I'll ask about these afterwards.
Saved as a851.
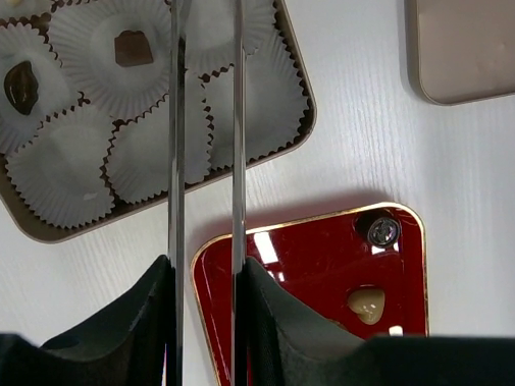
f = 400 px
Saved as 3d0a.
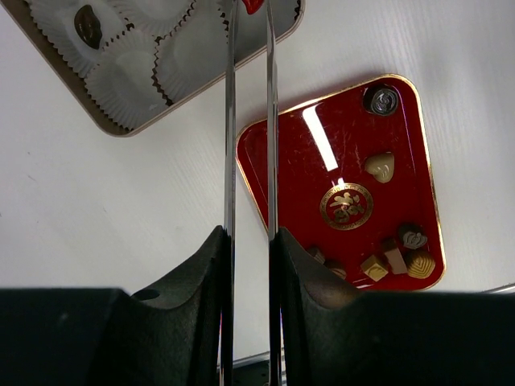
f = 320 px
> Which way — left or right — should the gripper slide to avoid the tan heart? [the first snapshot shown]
Left
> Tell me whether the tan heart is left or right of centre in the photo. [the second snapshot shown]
Right
